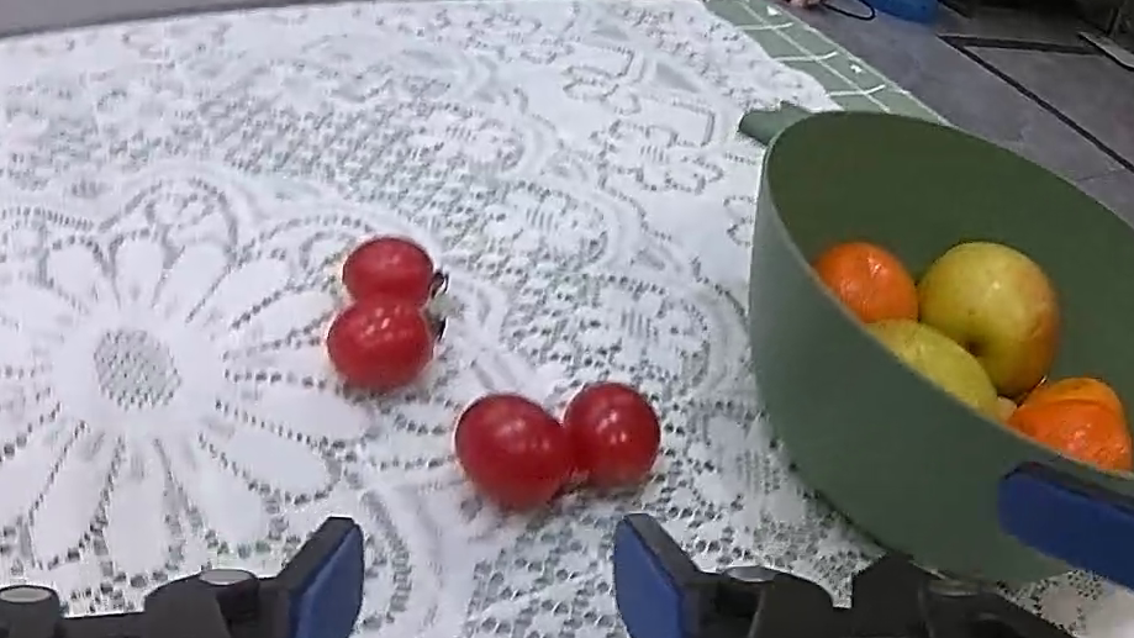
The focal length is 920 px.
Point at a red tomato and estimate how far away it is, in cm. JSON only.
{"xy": [515, 449], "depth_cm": 25.8}
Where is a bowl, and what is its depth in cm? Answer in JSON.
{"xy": [885, 443], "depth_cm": 23.4}
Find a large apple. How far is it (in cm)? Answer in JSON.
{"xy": [987, 293], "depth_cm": 30.6}
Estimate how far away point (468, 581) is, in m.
0.247
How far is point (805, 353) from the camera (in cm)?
25.1
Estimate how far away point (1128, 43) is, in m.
2.834
